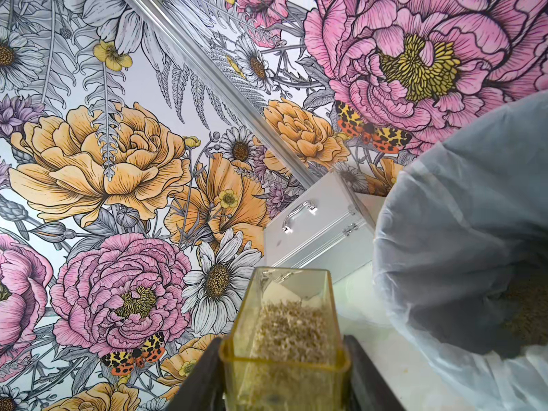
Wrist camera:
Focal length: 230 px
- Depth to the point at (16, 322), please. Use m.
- about 0.537m
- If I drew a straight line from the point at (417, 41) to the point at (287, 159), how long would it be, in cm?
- about 50.2cm
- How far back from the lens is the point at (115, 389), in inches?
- about 25.5in
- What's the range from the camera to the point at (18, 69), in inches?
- about 19.3in
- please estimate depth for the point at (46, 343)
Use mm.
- about 566mm
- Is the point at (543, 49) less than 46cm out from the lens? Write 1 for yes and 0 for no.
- 1
